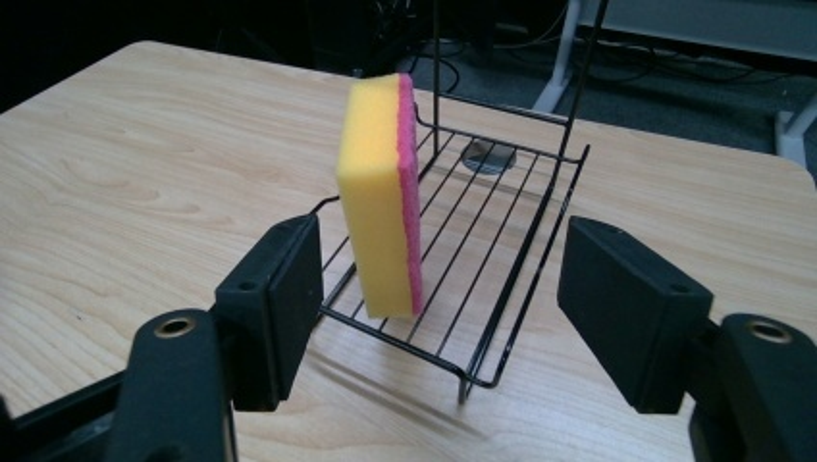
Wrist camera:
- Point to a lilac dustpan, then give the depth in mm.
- Not in frame
